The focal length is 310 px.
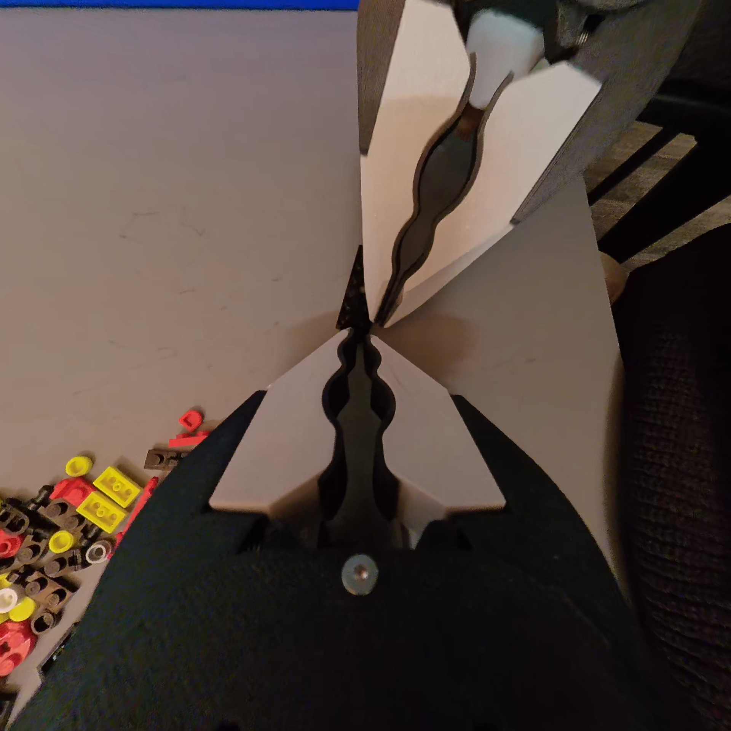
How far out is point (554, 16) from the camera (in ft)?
0.280

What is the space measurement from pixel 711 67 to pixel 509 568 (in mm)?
266

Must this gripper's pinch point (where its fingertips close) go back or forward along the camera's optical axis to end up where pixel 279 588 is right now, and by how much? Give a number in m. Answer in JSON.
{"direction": "back", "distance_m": 0.104}

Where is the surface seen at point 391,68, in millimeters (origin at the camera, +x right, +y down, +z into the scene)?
(8, -92, 95)

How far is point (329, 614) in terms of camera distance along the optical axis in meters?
0.046

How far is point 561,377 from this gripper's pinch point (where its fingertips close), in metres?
0.116

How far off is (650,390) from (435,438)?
0.150m

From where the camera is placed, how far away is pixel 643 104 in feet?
0.288

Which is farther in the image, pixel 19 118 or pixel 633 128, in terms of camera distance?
pixel 633 128

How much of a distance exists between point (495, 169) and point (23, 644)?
0.232 metres

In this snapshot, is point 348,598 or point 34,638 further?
point 34,638

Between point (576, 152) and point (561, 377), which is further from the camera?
point (561, 377)

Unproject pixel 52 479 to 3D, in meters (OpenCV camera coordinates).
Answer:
(-0.126, 0.046, 0.123)

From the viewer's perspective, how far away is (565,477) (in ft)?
0.530

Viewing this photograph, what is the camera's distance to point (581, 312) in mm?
186

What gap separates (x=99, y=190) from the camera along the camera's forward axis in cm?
15.2

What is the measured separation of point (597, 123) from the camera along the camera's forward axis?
0.091 metres

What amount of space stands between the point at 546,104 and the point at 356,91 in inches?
5.93

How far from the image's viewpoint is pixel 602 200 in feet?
3.782

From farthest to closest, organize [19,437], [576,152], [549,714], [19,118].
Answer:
1. [19,118]
2. [19,437]
3. [576,152]
4. [549,714]

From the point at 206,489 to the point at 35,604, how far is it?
114 mm

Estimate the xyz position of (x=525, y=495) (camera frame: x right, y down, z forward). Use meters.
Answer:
(0.035, 0.028, 0.067)

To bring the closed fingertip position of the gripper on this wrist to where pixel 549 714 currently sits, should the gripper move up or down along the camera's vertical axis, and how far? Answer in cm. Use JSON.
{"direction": "down", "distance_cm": 5.7}

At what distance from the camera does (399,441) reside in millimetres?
80

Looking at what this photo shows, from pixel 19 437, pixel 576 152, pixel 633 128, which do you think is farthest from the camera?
pixel 633 128

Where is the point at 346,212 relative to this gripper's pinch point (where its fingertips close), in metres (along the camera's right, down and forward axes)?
(-0.011, -0.072, 0.021)
